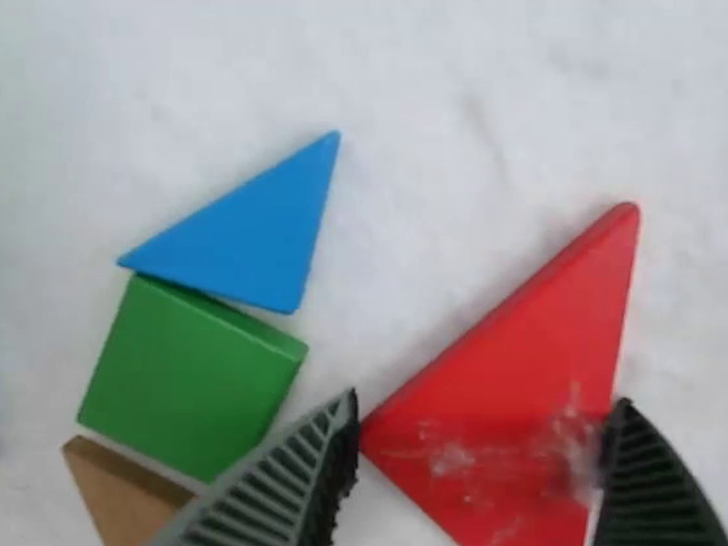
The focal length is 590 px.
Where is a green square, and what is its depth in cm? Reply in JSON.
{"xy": [185, 381], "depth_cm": 11.0}
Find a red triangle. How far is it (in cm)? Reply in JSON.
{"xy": [507, 387], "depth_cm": 11.1}
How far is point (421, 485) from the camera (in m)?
0.118
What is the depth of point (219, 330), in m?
0.106
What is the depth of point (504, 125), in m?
0.103
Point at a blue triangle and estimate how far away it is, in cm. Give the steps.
Pixel: (252, 231)
Opposite edges: (227, 195), (295, 310)
Size in pixels = sqrt((295 - 227)^2 + (310 - 195)^2) = 134 px
True size: about 2.3 cm
Depth = focal length * true size / size in pixels = 590 * 2.3 / 134 = 10.1 cm
